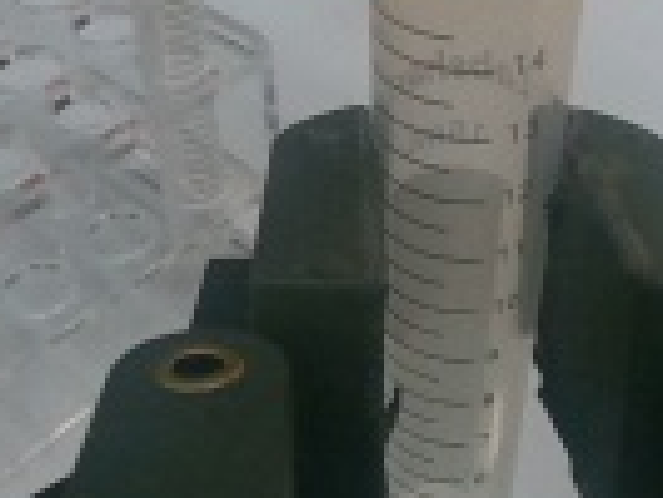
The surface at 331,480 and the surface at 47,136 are 7 inches apart.
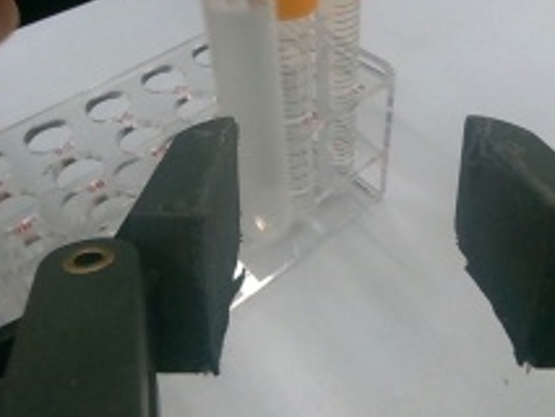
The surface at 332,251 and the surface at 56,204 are 4 inches apart.
